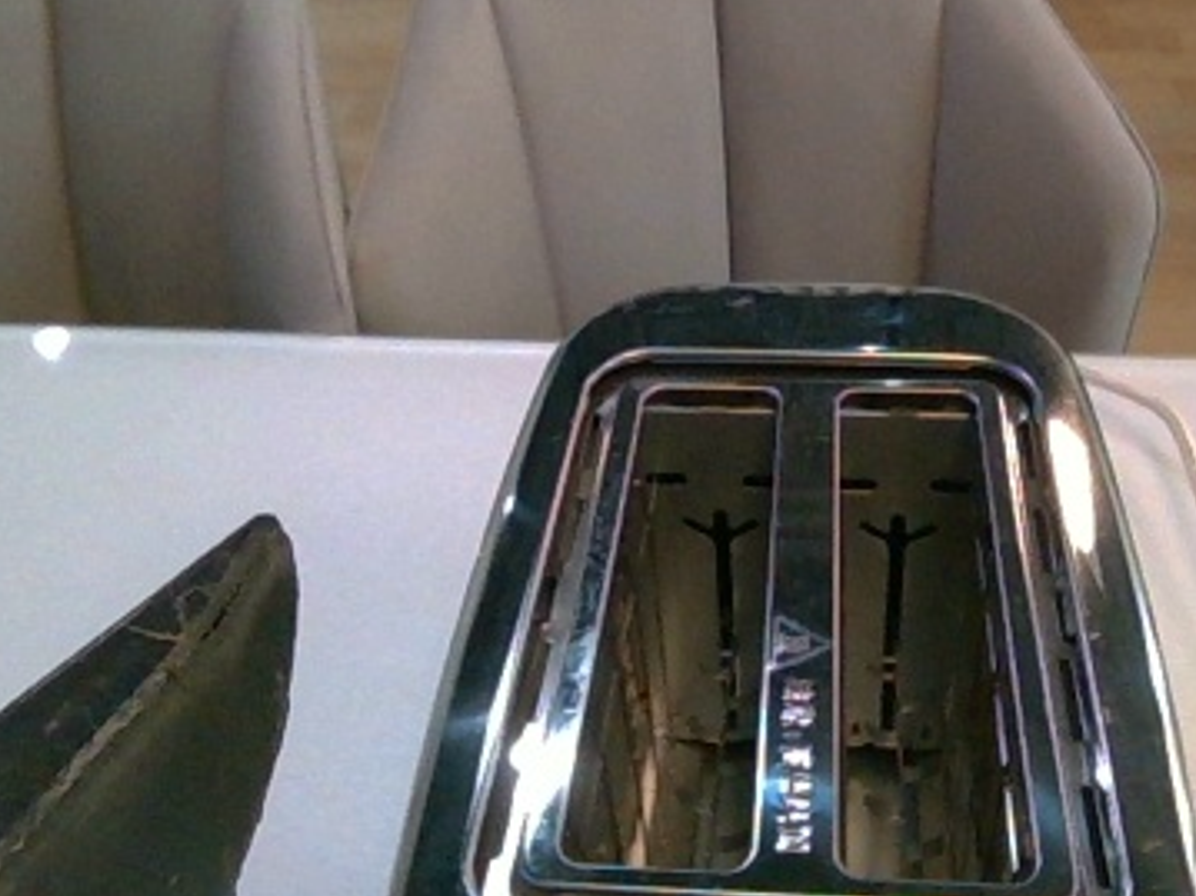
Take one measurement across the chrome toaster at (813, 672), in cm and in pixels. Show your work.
Physical size ≈ 15.2 cm
Edges: (448, 672), (1161, 672)
Size in the image = 1161 − 448 = 713 px
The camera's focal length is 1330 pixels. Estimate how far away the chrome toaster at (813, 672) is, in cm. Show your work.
Distance = focal length × physical size / size in the image = 1330 × 15.2 / 713 = 28.4 cm
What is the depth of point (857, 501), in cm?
37.9
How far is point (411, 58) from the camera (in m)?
0.811
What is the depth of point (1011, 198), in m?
0.859
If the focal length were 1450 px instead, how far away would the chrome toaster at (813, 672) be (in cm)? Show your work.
Distance = focal length × physical size / size in the image = 1450 × 15.2 / 713 = 30.9 cm
